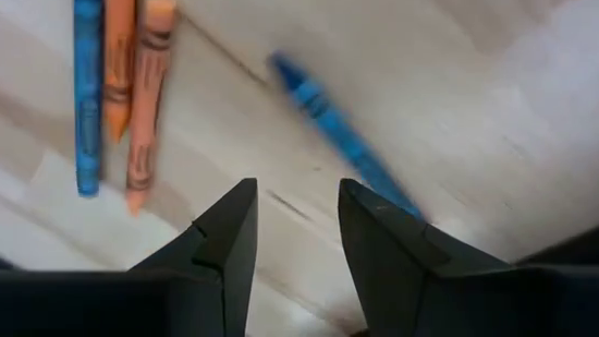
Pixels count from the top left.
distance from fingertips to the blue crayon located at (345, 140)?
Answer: About 0.025 metres.
